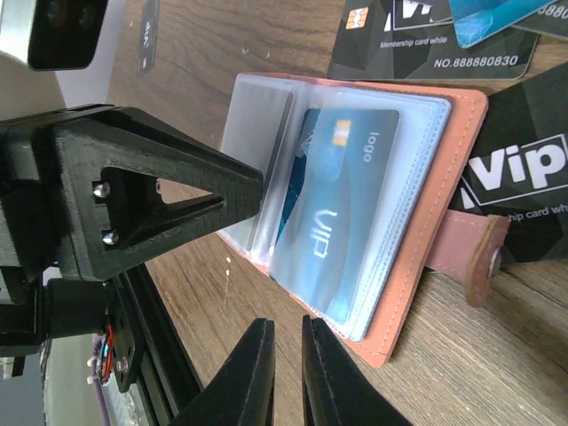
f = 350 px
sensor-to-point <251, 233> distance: 19cm
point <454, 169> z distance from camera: 11cm
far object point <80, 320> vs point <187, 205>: point <80, 320>
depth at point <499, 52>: 11cm
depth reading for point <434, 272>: 12cm
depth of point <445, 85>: 12cm
